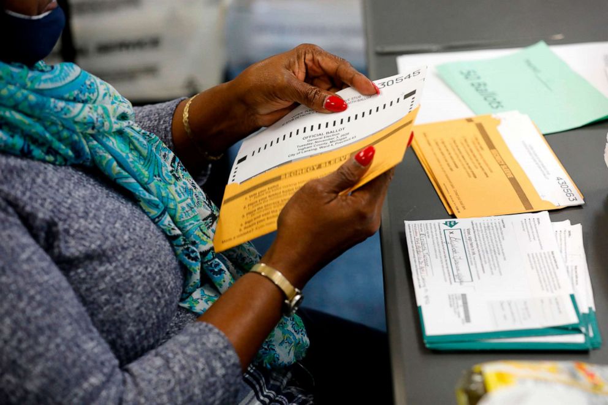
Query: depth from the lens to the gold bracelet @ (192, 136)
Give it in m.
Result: 1.113m.
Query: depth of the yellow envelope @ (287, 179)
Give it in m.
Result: 0.932m.
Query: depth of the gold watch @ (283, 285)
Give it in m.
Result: 0.876m.
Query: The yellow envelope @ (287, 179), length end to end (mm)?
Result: 236mm.
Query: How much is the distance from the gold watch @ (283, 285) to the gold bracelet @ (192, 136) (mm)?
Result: 308mm.
